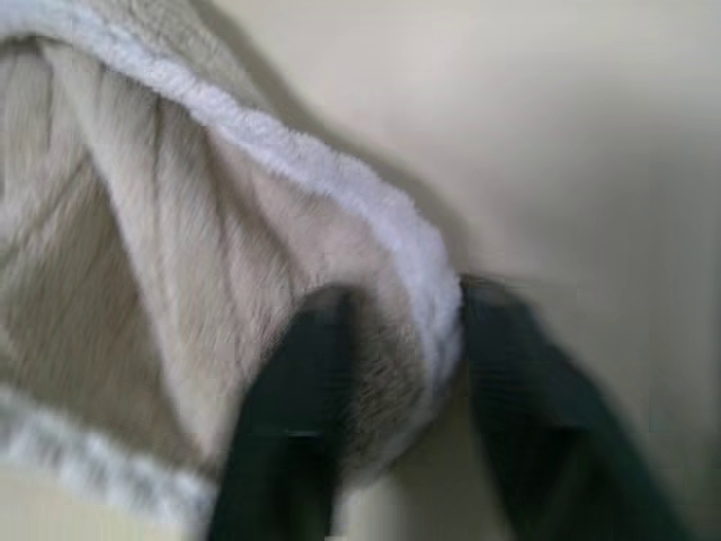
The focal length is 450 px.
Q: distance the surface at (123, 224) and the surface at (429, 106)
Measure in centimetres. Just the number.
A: 7.8
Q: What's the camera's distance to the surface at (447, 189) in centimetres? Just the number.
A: 10.5
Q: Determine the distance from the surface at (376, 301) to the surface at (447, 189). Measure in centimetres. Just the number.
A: 3.4
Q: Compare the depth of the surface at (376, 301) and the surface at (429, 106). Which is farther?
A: surface at (429, 106)
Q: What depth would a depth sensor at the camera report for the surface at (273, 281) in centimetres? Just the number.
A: 9.8
